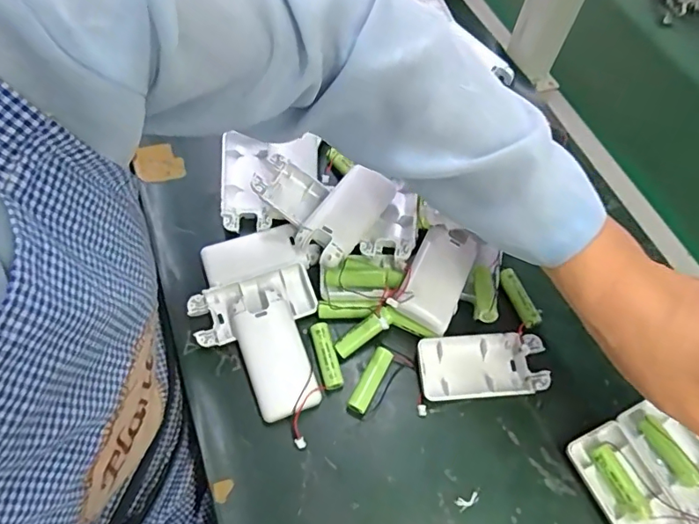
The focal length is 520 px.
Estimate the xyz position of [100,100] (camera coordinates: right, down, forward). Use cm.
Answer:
(-10.6, -6.9, 21.8)

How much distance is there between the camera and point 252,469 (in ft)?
1.177

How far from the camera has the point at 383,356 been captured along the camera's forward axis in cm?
38.6

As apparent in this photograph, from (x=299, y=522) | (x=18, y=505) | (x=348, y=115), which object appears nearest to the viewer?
(x=18, y=505)

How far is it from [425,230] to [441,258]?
0.130ft

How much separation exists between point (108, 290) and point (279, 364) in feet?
0.481

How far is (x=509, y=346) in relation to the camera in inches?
15.80

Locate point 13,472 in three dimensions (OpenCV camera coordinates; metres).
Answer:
(-0.147, 0.092, 0.228)

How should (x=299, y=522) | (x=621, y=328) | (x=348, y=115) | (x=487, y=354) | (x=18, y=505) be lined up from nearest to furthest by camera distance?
(x=18, y=505) < (x=621, y=328) < (x=348, y=115) < (x=299, y=522) < (x=487, y=354)

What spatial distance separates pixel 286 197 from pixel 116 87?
224mm

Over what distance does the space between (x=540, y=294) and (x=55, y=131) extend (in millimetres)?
363

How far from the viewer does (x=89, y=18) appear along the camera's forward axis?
0.659 ft

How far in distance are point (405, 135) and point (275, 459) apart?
0.236 m

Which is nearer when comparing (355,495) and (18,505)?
(18,505)

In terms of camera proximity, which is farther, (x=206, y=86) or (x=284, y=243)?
(x=284, y=243)

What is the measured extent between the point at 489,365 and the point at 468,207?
0.501 feet

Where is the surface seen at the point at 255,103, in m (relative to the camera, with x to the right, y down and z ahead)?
(-0.051, -0.087, 0.281)

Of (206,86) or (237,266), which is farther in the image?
(237,266)

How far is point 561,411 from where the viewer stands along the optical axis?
1.271ft

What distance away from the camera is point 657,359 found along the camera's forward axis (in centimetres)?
27.0

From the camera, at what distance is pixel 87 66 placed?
0.206m

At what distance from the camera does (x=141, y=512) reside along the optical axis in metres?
0.371

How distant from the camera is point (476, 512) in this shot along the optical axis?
0.354 meters
